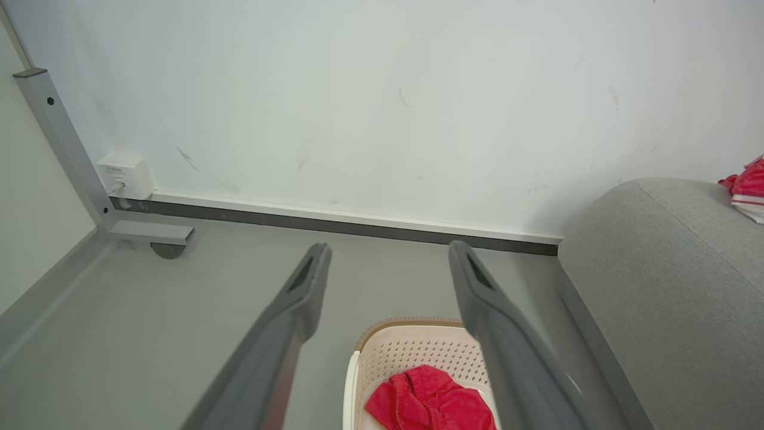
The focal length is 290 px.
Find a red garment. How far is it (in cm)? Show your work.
Location: (430, 406)
Edge pixels: (370, 397), (481, 397)
Size in the image = 481 - 370 = 111 px
Physical size: about 18.8 cm
Depth = focal length * physical size / size in the image = 290 * 18.8 / 111 = 49.1 cm
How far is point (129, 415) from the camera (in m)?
0.426
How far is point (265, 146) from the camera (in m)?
0.658
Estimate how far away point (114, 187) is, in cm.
65.2
